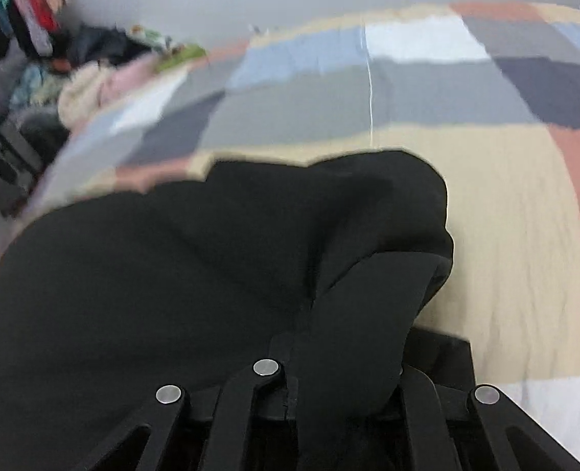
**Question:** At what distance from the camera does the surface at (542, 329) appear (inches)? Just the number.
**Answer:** 6.0

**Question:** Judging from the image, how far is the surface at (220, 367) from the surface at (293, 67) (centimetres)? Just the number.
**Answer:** 47.9

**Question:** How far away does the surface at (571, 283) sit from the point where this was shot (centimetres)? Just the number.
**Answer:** 15.5

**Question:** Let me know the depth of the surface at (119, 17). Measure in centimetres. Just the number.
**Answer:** 131.9

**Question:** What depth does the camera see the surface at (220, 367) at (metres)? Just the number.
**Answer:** 0.140

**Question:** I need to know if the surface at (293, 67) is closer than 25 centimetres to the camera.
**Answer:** No.

